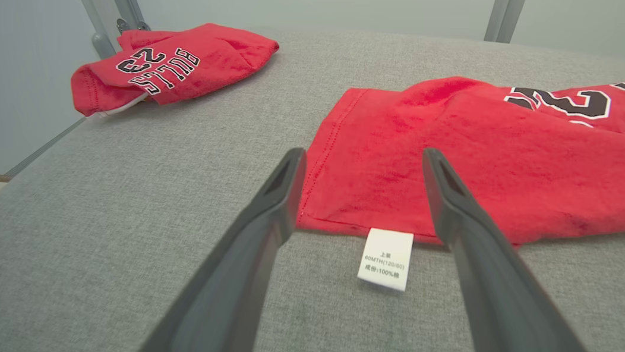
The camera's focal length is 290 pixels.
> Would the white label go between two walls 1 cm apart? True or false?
false
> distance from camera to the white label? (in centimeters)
16.0
